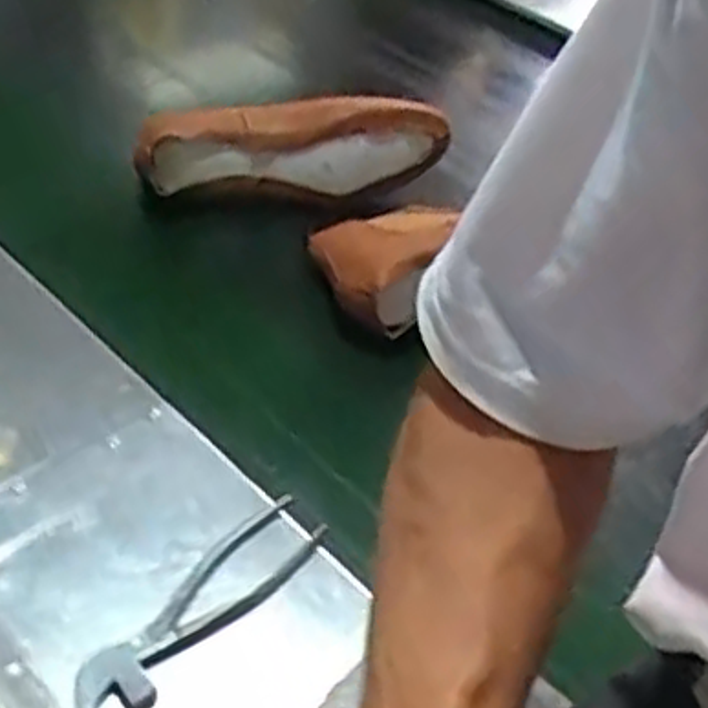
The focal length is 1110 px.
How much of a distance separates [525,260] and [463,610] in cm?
12.8

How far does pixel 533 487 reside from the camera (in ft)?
1.386

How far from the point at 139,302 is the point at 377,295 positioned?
20.8cm

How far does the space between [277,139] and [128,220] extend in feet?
0.522

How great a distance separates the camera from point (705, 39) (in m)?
0.304

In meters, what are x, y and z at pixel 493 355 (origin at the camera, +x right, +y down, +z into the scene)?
(0.053, 0.001, 0.424)

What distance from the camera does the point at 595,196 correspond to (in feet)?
1.250

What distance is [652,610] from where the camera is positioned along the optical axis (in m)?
0.443

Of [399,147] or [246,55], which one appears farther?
[246,55]

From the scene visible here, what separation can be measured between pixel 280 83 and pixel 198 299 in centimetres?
199.1

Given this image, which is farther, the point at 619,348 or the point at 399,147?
the point at 399,147

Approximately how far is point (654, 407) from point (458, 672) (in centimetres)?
11.9

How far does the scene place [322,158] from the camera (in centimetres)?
104.2

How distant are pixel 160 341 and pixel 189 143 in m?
0.200

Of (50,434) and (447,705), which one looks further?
(50,434)

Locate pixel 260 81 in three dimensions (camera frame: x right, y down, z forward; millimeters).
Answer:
(-236, -689, 2776)

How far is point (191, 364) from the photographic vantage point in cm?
90.7

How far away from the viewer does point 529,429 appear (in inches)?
16.95

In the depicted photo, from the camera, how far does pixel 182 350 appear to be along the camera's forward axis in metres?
0.917

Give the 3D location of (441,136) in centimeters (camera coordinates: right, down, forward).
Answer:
(8.5, -21.0, 106.8)

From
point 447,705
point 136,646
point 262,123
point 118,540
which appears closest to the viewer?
point 447,705

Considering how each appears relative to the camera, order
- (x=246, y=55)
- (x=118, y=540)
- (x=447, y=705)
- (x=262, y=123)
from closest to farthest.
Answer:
(x=447, y=705) < (x=118, y=540) < (x=262, y=123) < (x=246, y=55)

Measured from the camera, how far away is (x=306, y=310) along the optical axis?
0.966m
